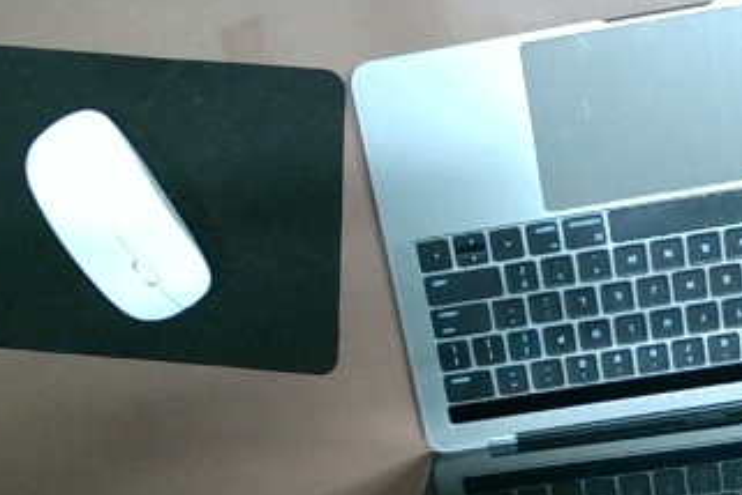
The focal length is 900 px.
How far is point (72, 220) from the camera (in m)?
0.445
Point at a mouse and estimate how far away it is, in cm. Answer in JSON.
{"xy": [98, 193], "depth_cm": 44.3}
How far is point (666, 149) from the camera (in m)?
0.443
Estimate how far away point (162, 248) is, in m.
0.450
